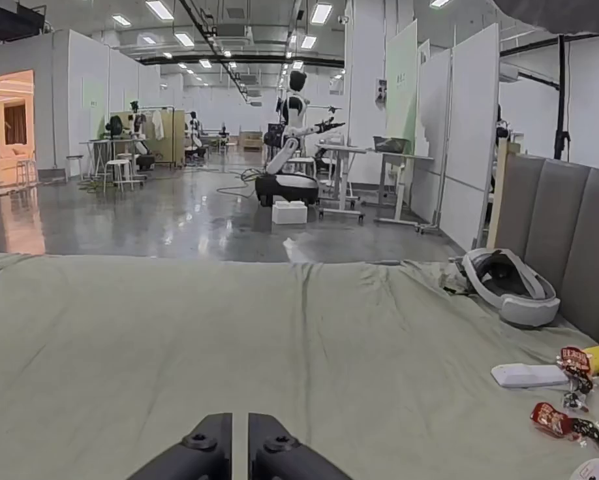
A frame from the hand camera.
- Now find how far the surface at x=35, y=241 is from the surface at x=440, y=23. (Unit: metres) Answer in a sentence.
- Measured point to point, the surface at x=440, y=23 and the surface at x=35, y=241 are 7.30 m apart.
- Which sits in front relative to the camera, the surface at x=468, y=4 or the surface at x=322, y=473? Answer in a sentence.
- Comparing how far the surface at x=468, y=4 and the surface at x=322, y=473 are from the camera, the nearer is the surface at x=322, y=473.
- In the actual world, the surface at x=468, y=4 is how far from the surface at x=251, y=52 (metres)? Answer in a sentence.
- The direct distance between the surface at x=468, y=4 and the surface at x=251, y=52 works out to 4.46 m.
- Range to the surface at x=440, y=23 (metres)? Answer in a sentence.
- Relative to the camera, the surface at x=440, y=23 sits at a depth of 6.03 m.
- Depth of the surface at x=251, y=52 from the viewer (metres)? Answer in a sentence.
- The estimated depth of the surface at x=251, y=52 from the camera is 6.92 m.
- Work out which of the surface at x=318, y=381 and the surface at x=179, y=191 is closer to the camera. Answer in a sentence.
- Between the surface at x=318, y=381 and the surface at x=179, y=191, the lens is nearest to the surface at x=318, y=381.
